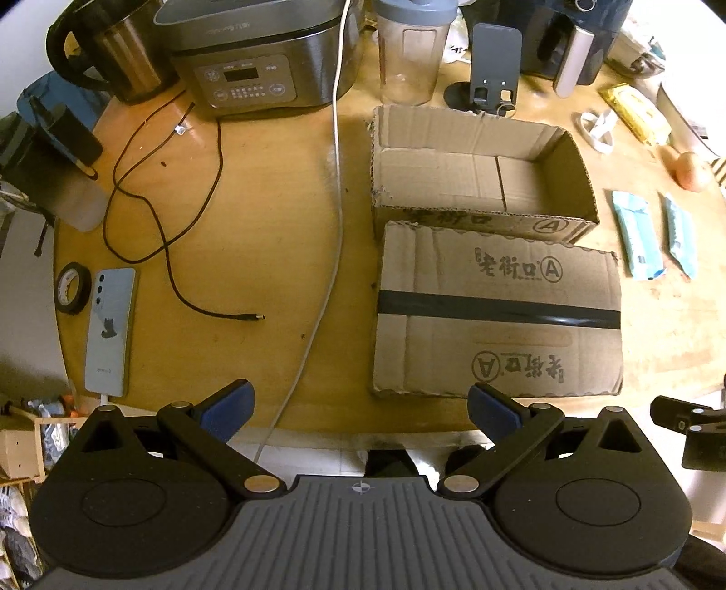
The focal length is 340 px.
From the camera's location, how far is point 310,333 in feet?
1.074

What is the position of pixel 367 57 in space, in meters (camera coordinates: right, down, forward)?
(0.012, -0.387, 0.422)

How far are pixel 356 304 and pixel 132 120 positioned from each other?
1.665 feet

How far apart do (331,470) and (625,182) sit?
1.817 feet

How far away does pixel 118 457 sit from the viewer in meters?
0.058

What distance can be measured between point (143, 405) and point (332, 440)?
0.219 m

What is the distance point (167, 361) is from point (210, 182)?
8.73 inches

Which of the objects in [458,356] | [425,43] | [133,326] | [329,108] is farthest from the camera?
[329,108]

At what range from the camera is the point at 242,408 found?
0.398 ft

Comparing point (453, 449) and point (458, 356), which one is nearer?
point (458, 356)

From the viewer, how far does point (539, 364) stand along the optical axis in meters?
0.232

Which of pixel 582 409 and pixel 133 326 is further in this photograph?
pixel 133 326

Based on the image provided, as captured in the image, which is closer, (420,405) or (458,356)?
(458,356)

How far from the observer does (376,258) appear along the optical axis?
343 mm

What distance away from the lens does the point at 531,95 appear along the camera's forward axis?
1.320ft

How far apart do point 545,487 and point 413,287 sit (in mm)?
200

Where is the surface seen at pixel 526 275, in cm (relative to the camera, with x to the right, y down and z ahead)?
(13.3, -2.5, 24.7)

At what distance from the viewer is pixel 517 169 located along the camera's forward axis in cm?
36.1

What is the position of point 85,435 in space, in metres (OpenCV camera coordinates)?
(-0.076, 0.036, 0.065)

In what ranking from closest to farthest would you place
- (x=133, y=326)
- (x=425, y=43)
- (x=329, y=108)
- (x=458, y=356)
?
1. (x=458, y=356)
2. (x=425, y=43)
3. (x=133, y=326)
4. (x=329, y=108)

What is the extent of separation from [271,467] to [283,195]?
0.955 ft

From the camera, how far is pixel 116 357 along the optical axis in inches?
12.45

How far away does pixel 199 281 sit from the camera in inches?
13.52
